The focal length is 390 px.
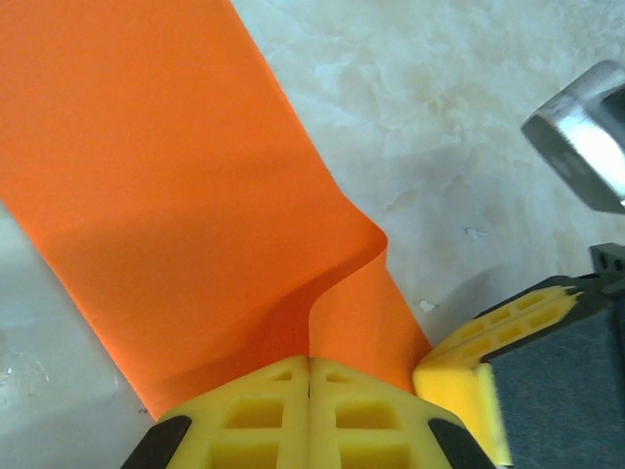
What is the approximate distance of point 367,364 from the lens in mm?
140

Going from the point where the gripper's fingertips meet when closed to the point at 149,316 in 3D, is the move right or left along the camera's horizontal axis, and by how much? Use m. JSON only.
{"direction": "left", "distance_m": 0.045}

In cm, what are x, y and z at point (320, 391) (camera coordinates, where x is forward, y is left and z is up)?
(7.3, -0.3, -2.9)

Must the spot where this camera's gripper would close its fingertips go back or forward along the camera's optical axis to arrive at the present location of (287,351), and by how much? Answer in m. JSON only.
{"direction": "forward", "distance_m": 0.033}

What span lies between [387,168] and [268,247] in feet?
0.232

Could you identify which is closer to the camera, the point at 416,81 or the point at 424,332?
the point at 424,332

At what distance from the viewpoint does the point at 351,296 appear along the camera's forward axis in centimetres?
14.4

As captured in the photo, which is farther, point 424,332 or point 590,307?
point 424,332

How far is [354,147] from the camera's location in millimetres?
163

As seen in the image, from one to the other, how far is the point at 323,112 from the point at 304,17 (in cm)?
4.5

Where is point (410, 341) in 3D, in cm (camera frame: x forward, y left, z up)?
(15.3, -4.2, -4.1)

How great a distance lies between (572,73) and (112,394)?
366 mm

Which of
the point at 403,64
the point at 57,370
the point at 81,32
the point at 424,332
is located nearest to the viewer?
the point at 57,370

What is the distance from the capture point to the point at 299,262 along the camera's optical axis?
0.448 feet

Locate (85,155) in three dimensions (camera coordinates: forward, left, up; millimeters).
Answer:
(109, 63, 23)

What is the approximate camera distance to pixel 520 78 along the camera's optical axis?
0.250m

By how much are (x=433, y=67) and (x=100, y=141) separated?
0.558 feet

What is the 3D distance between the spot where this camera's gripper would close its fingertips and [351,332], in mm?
49

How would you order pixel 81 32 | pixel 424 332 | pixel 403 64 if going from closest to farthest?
pixel 81 32
pixel 424 332
pixel 403 64

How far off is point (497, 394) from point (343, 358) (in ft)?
0.162

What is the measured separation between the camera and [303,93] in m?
0.155

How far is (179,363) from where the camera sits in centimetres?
10.9

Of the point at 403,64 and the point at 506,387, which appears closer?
the point at 506,387

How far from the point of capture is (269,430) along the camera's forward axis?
61 mm

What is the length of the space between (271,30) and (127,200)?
9.3 centimetres

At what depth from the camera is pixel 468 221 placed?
0.625 feet

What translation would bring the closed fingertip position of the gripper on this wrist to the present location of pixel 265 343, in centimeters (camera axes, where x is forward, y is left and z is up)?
(3.0, 1.4, 0.0)
